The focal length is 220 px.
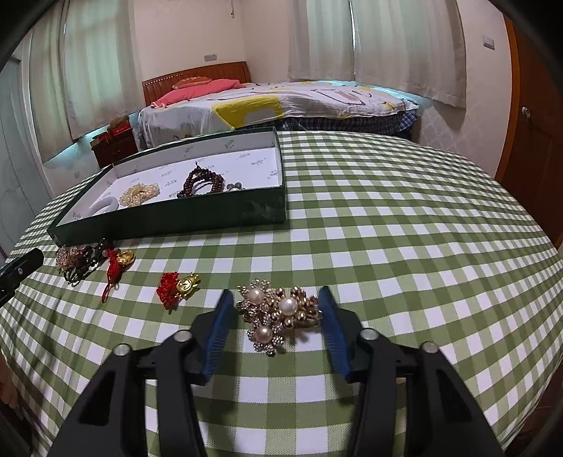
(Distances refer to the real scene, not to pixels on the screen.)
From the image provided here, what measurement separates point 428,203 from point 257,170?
21.4 centimetres

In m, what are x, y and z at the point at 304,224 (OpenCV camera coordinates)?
(0.026, -0.014, 0.182)

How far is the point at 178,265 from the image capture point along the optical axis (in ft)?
0.517

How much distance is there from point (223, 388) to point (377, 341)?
7.9 cm

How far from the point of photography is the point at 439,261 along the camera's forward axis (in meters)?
0.136

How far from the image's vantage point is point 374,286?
5.09 inches

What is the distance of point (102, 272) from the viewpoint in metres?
0.158

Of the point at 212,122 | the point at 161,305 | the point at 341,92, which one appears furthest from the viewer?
the point at 341,92

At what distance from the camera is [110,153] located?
4.956 feet

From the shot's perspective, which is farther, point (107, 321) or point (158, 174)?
point (158, 174)

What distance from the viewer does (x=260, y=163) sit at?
0.933ft

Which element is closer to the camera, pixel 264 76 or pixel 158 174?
pixel 158 174

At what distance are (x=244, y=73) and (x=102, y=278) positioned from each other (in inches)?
119.23

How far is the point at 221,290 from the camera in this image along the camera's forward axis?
0.138 metres

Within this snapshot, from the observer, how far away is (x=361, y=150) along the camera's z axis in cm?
31.4

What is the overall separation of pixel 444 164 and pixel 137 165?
57.8 cm

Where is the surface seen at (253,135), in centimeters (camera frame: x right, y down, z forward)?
(-3.4, -17.2, 31.9)
